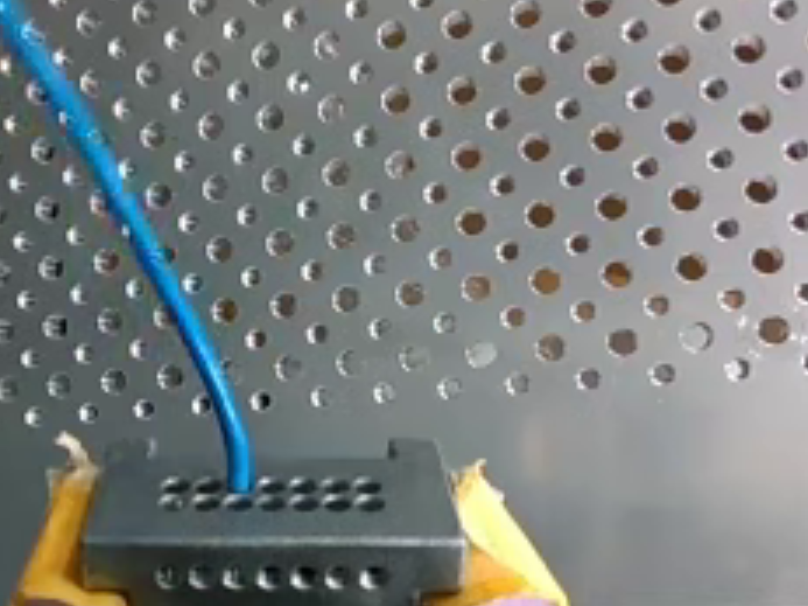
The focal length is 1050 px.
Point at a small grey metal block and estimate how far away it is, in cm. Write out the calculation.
Location: (337, 544)
Opposite edges: (85, 534), (459, 529)
Size in the image = sqrt((459 - 85)^2 + (534 - 529)^2) = 374 px
Actual size: about 3.9 cm
Distance = focal length * actual size / size in the image = 1050 * 3.9 / 374 = 10.9 cm
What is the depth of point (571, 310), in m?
0.31
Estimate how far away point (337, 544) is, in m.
0.11
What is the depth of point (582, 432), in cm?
31.1
